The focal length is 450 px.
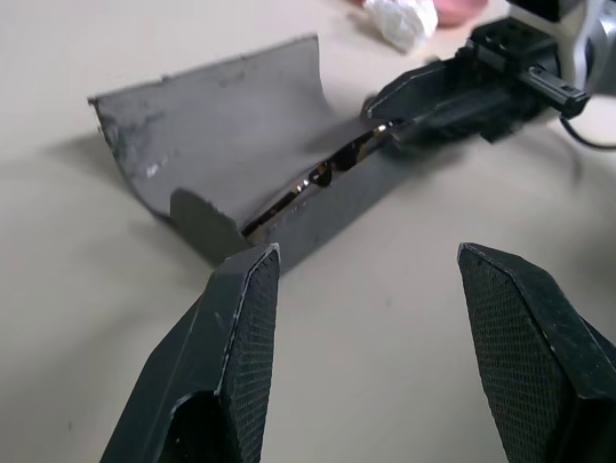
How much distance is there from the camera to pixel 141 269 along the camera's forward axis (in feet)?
0.624

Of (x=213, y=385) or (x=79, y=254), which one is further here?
(x=79, y=254)

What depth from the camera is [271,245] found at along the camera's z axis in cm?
9.7

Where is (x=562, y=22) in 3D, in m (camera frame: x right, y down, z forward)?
(0.126, -0.104, 0.214)

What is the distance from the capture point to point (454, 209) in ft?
0.820

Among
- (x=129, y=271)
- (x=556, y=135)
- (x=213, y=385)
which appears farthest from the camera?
(x=556, y=135)

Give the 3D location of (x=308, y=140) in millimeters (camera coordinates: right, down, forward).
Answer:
(0, -55, 269)

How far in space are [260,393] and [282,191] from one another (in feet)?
0.527

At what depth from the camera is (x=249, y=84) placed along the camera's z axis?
24.5 centimetres

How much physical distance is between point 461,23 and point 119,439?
512 millimetres

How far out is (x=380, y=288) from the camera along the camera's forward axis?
20.5cm

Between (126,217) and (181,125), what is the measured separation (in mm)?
53

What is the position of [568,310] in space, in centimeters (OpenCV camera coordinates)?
(4.1, 1.2, 6.9)

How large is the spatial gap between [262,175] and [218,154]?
0.081ft

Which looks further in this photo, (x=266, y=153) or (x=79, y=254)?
(x=266, y=153)

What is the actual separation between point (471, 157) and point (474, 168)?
0.012 metres

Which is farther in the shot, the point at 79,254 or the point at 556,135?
the point at 556,135

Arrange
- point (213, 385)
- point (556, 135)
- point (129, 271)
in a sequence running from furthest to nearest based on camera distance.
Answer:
point (556, 135) → point (129, 271) → point (213, 385)

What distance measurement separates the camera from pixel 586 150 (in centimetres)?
33.0

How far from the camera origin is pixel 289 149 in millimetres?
260

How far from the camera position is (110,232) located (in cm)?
20.0

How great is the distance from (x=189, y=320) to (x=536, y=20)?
0.241 metres

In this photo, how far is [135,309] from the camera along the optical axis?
0.178 m
